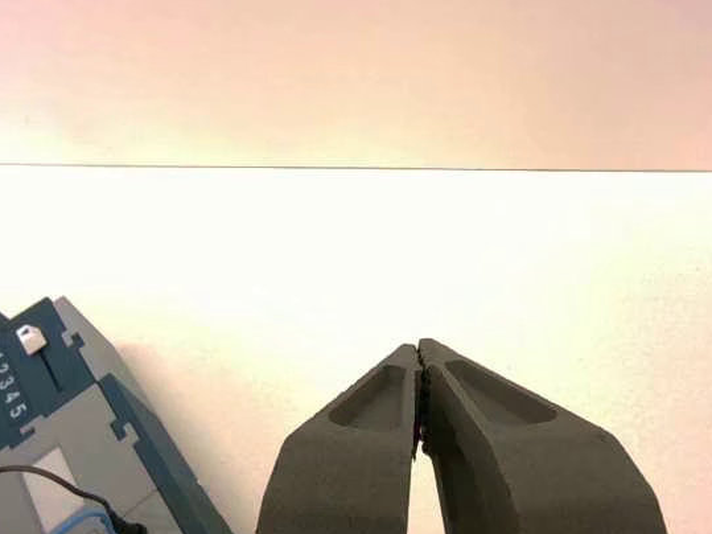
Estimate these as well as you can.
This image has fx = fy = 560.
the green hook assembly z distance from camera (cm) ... not found
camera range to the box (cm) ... 35.3
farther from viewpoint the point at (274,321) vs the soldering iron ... no soldering iron in this image
